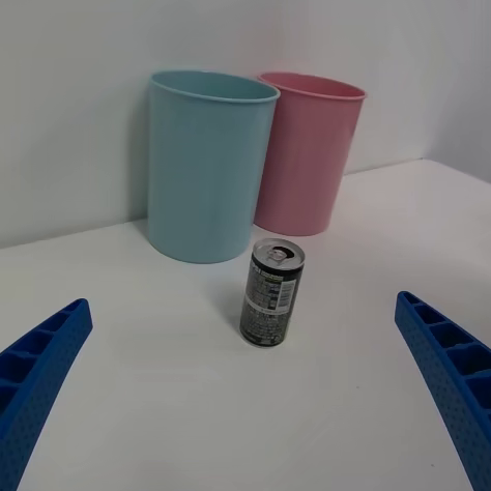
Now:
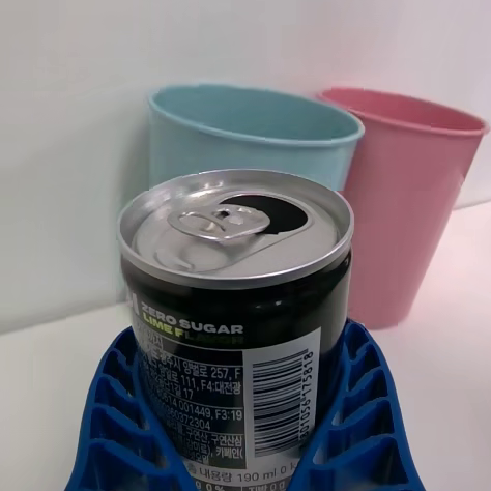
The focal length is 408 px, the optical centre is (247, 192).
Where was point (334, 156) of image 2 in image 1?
[261, 110]
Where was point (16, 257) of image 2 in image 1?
[60, 185]
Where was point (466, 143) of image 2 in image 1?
[351, 105]
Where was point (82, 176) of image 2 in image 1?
[103, 131]
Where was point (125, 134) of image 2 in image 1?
[130, 102]
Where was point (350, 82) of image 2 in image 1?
[283, 67]
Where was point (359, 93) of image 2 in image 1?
[290, 75]
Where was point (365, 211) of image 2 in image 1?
[289, 151]
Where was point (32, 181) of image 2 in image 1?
[72, 133]
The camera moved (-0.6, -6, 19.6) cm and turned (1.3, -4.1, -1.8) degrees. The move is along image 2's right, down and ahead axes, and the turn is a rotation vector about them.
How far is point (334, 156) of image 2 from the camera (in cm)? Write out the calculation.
Same point in image 1: (261, 110)
Lens distortion: small
Corrected for the turn = (261, 110) rotated by (-1.3, 4.1, 1.8) degrees = (293, 120)
Disparity in x = 293 − 334 = -41 px
Pixels from centre = 293 − 247 = 46 px
Depth = (focal length × move right − pixels from centre × move ahead) / disparity = (408 × (-0.6) − 46 × 19.6) / (-41) = (-244.8 − 901.6) / (-41) = -1146.4 / (-41) = 28.0 cm
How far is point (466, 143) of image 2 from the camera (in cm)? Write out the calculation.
Same point in image 1: (351, 105)
Lens distortion: small
Corrected for the turn = (351, 105) rotated by (-1.3, 4.1, 1.8) degrees = (385, 117)
Disparity in x = 385 − 466 = -81 px
Pixels from centre = 385 − 247 = 138 px
Depth = (focal length × move right − pixels from centre × move ahead) / disparity = (408 × (-0.6) − 138 × 19.6) / (-81) = (-244.8 − 2704.8) / (-81) = -2949.6 / (-81) = 36.4 cm
